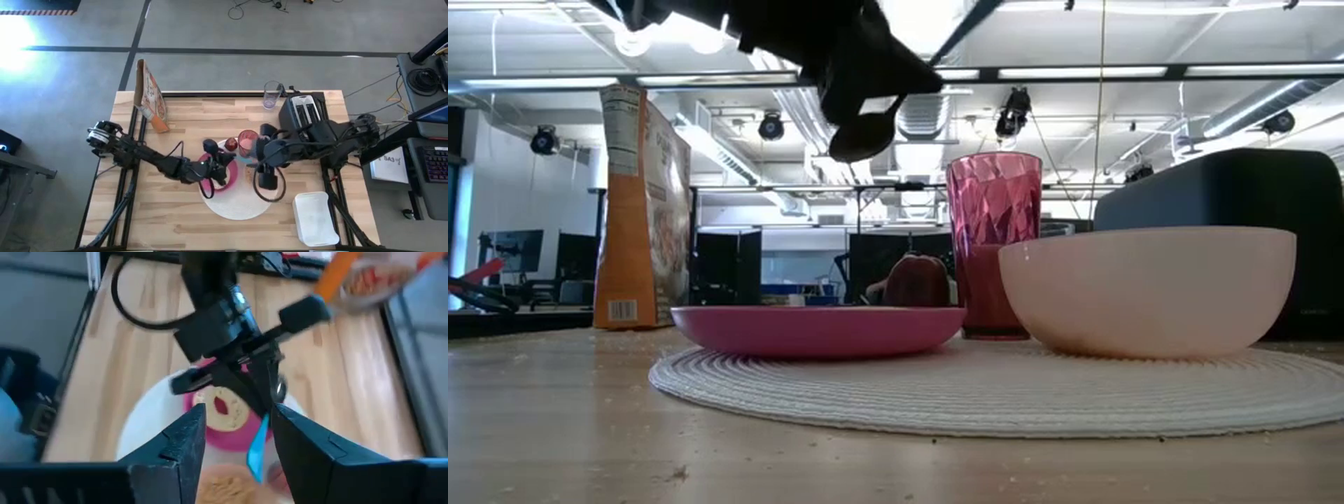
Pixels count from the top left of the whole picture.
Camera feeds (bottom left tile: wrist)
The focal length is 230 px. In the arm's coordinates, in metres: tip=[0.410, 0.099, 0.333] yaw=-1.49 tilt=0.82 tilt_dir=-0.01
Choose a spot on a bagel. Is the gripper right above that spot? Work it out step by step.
Bagel: pixel (222, 409)
Going straight down, the gripper lands at: (212, 467)
Offset right in the picture: about 0.019 m
Offset up in the picture: about 0.106 m
Picture right, in the arm's axes = (cos(yaw), sin(yaw)) = (cos(-1.49), sin(-1.49)) = (0.081, -0.997)
Picture up, in the arm's axes = (-sin(yaw), cos(yaw)) = (0.997, 0.081)
Move = offset right * picture right + offset up * picture up = 0.019 * (0.081, -0.997) + 0.106 * (0.997, 0.081) = (0.107, -0.010) m
Target = tip + move = (0.410, 0.099) + (0.107, -0.010) = (0.517, 0.089) m
Length of the move = sqrt(0.107^2 + (-0.010)^2) = 0.107 m
Lined up (within 0.02 m)? 0.107 >= 0.02, so no
